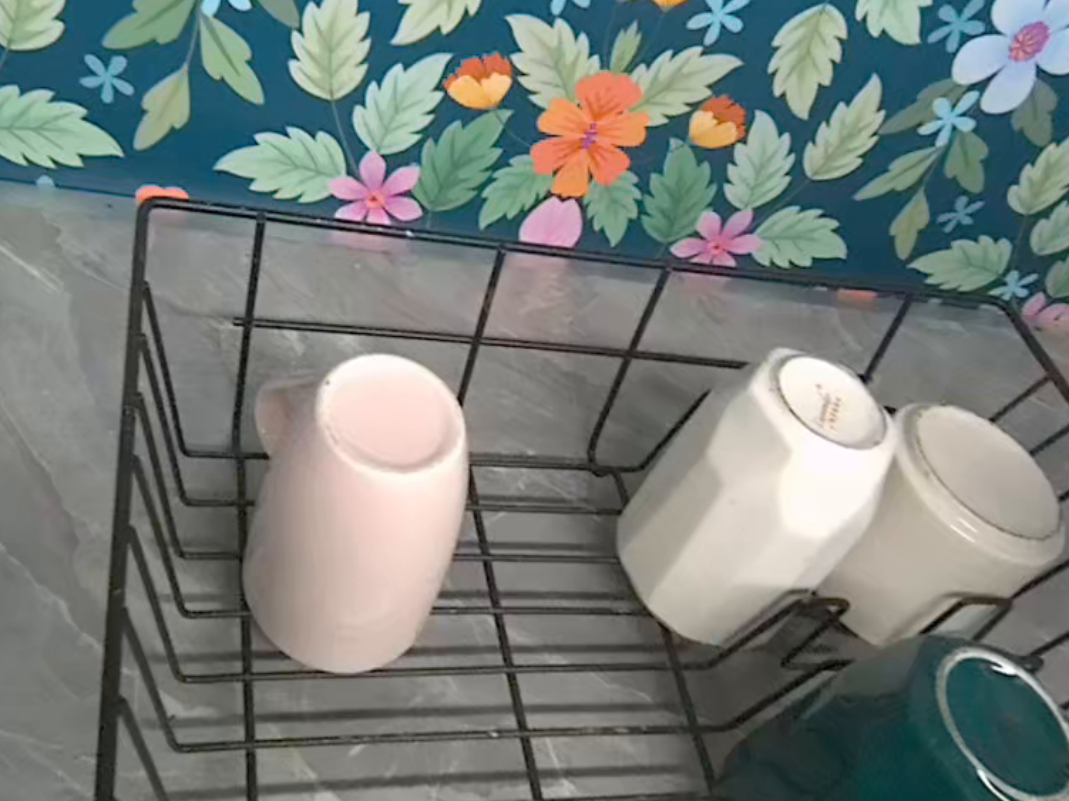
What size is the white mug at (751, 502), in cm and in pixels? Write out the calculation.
Actual span ≈ 12.7 cm
Opposite edges: (656, 615), (856, 380)
Span in the image = √((856 − 656)² + (615 − 380)²) = 309 px
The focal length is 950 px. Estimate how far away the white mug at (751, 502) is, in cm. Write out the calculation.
Depth = focal length × actual span ÷ span in the image = 950 × 12.7 ÷ 309 = 39.0 cm
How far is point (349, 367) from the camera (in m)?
0.331
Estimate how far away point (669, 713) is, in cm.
42.4
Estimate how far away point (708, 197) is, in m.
0.635
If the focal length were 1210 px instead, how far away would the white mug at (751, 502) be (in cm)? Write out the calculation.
Depth = focal length × actual span ÷ span in the image = 1210 × 12.7 ÷ 309 = 49.7 cm
